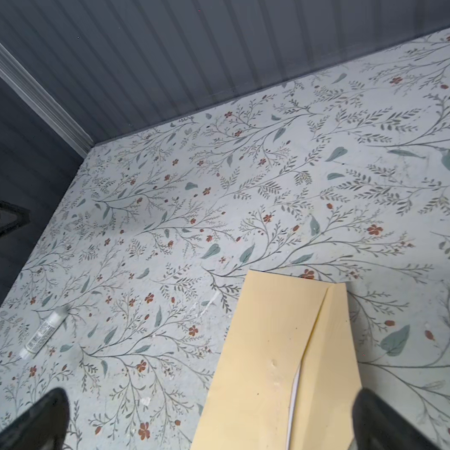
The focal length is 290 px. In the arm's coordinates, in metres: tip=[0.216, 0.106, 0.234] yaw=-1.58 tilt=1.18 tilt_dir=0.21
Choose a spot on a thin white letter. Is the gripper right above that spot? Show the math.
Thin white letter: at (292, 402)
Spot straight below the gripper: (327, 448)
Error right in the image ≈ -0.024 m
Error up in the image ≈ 0.037 m
Image right, in the arm's axes = (cos(yaw), sin(yaw)) = (cos(-1.58), sin(-1.58)) = (-0.009, -1.000)
Image up, in the arm's axes = (-sin(yaw), cos(yaw)) = (1.000, -0.009)
Move = error right * image right + error up * image up = -0.024 * (-0.009, -1.000) + 0.037 * (1.000, -0.009) = (0.037, 0.024) m
New position = tip + move = (0.216, 0.106) + (0.037, 0.024) = (0.253, 0.130) m
Distance to move = sqrt(0.037^2 + 0.024^2) = 0.044 m
Lined up (within 0.02 m)? 0.044 >= 0.02, so no
